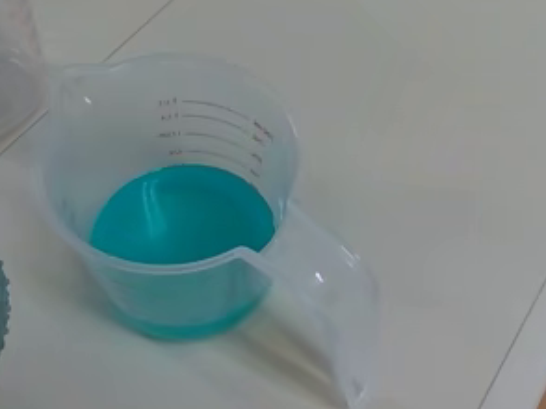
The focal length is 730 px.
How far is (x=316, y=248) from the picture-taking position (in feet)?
0.83

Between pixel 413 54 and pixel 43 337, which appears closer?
pixel 43 337

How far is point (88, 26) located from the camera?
0.42m

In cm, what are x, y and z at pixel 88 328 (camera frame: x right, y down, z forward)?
(-7.9, 5.4, 32.2)

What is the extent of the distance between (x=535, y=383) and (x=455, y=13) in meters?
0.23

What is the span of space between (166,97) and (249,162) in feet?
0.14

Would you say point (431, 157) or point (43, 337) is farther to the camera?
point (431, 157)

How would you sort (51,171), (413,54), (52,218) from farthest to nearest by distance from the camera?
(413,54), (51,171), (52,218)

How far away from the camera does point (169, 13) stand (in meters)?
0.42

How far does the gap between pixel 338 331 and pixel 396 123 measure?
0.15m

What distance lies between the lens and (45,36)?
0.41m

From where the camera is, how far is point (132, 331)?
321 millimetres

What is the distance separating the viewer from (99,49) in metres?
0.41

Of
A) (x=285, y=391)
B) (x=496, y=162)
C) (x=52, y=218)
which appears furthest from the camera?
(x=496, y=162)

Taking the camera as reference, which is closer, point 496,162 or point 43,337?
point 43,337

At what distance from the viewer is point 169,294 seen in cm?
27.3

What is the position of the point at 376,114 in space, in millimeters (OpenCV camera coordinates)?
(56, -48, 390)

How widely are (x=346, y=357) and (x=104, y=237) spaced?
11.8 centimetres

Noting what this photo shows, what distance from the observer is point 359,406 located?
1.000ft

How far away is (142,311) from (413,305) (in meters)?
0.12

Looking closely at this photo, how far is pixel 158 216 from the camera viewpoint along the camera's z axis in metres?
0.33

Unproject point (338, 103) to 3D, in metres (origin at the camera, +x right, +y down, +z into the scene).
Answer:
(0.036, -0.054, 0.393)

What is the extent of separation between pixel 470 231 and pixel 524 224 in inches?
1.14
